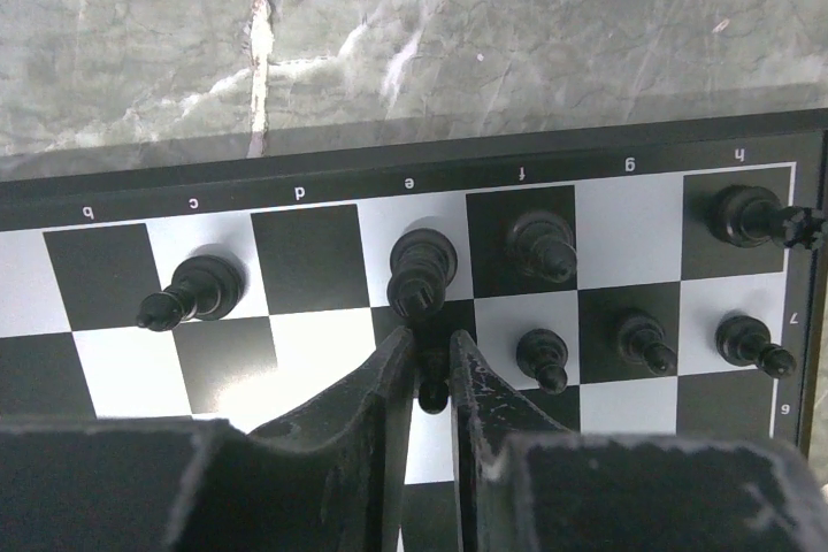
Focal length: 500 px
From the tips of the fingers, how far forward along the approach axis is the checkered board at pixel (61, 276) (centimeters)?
Looks like 1.4 cm.
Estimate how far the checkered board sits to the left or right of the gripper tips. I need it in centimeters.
Roughly 11.3 cm left.
